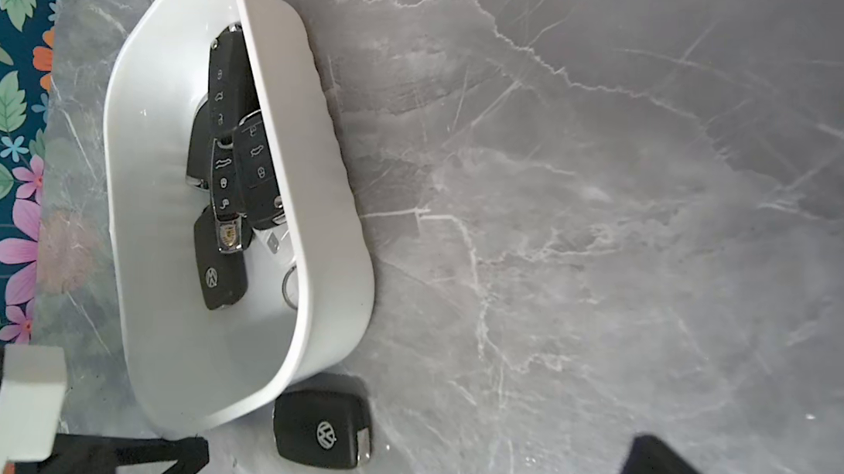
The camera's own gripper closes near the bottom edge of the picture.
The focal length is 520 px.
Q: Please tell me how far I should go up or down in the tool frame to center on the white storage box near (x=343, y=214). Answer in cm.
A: It's 5 centimeters down in the gripper's frame.
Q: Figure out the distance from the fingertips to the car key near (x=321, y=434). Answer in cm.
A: Distance is 19 centimeters.
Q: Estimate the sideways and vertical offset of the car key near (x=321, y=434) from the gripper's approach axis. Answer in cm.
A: Go 1 centimeter left and 14 centimeters down.
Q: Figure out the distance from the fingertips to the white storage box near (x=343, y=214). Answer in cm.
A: Distance is 18 centimeters.
